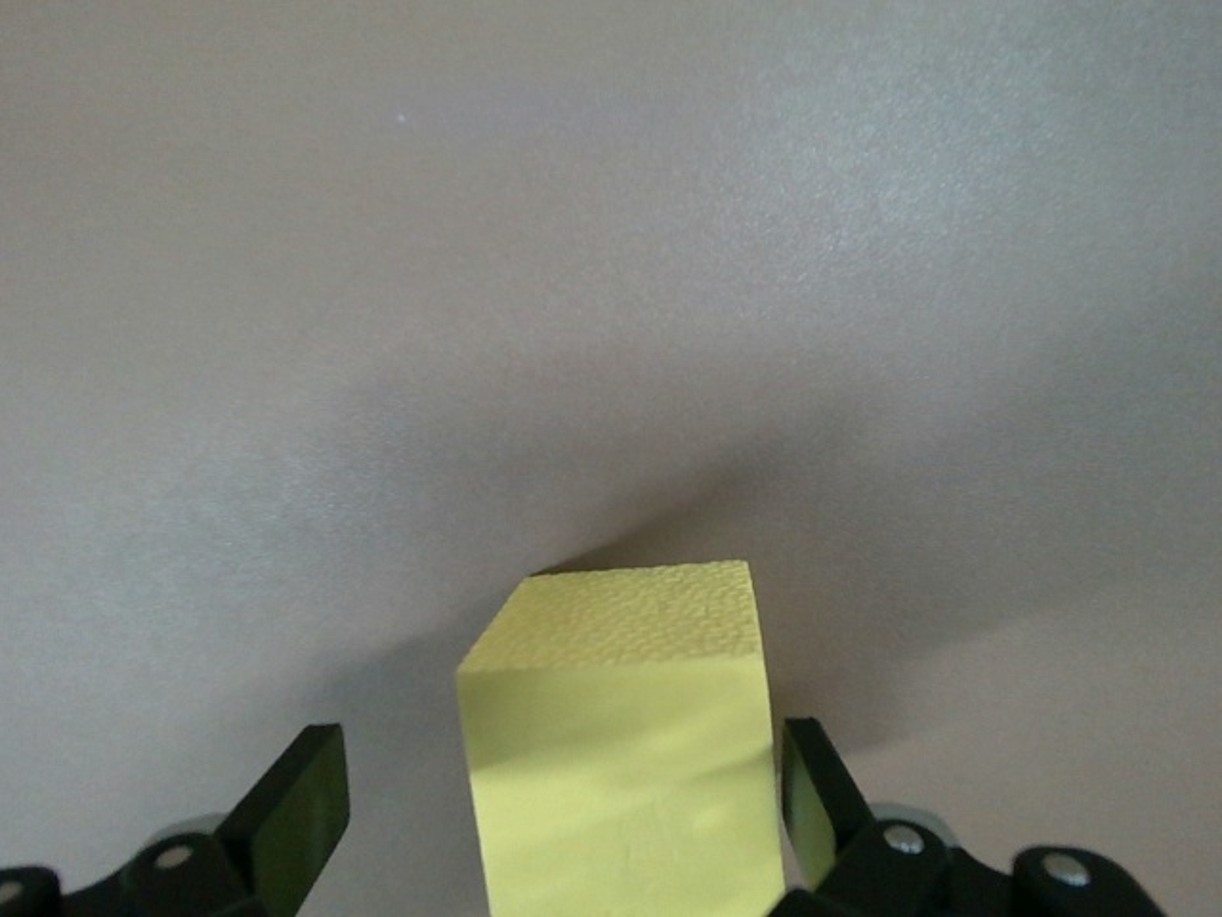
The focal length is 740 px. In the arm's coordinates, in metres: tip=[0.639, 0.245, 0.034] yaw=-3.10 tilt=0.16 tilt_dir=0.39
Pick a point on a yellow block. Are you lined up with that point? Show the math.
Yellow block: pixel (617, 721)
Going straight down, the gripper lands at: (567, 730)
Gap right in the picture ≈ 0.015 m
Gap up in the picture ≈ 0.015 m
Picture right, in the arm's axes = (cos(yaw), sin(yaw)) = (cos(-3.10), sin(-3.10)) = (-0.999, -0.042)
Picture up, in the arm's axes = (-sin(yaw), cos(yaw)) = (0.042, -0.999)
Move = gap right * picture right + gap up * picture up = 0.015 * (-0.999, -0.042) + 0.015 * (0.042, -0.999) = (-0.014, -0.016) m
Target = tip + move = (0.639, 0.245) + (-0.014, -0.016) = (0.625, 0.229) m
Distance to move = sqrt((-0.014)^2 + (-0.016)^2) = 0.021 m
Lined up (within 0.02 m)? 0.021 >= 0.02, so no
